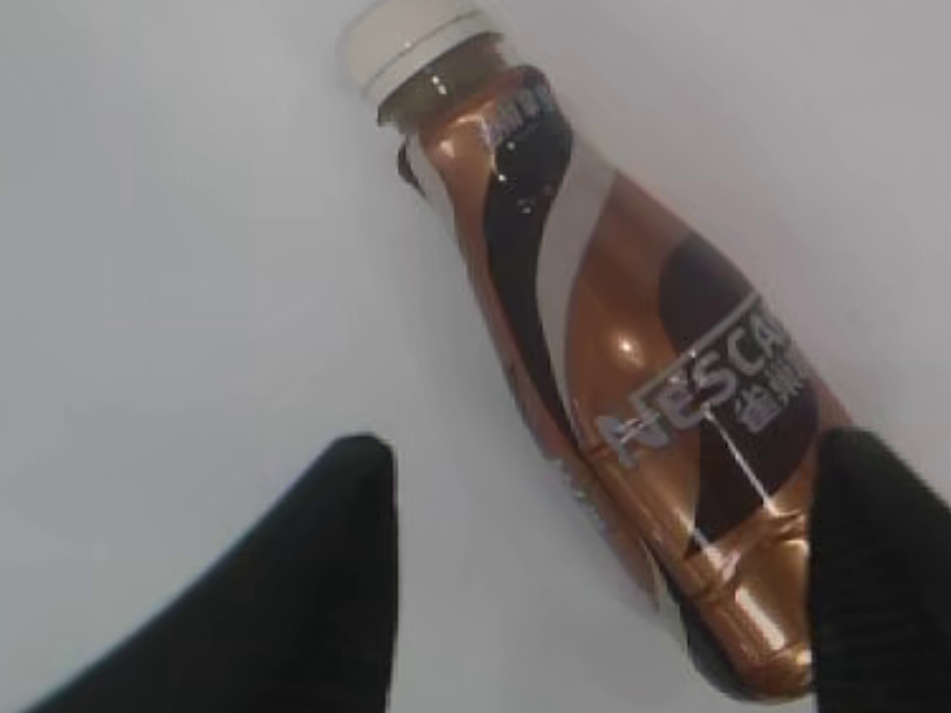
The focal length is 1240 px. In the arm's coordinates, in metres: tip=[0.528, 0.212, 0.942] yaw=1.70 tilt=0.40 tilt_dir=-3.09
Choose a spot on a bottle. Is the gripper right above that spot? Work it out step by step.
Bottle: pixel (665, 389)
Going straight down, the gripper lands at: (573, 373)
Offset right in the picture ≈ 0.018 m
Offset up in the picture ≈ -0.003 m
Picture right, in the arm's axes = (cos(yaw), sin(yaw)) = (cos(1.70), sin(1.70)) = (-0.129, 0.992)
Picture up, in the arm's axes = (-sin(yaw), cos(yaw)) = (-0.992, -0.129)
Move = offset right × picture right + offset up × picture up = 0.018 × (-0.129, 0.992) + (-0.003) × (-0.992, -0.129) = (0.001, 0.018) m
New position = tip + move = (0.528, 0.212) + (0.001, 0.018) = (0.529, 0.230) m
Length of the move = √(0.001² + 0.018²) = 0.018 m
Lined up (within 0.02 m)? 0.018 < 0.02, so yes
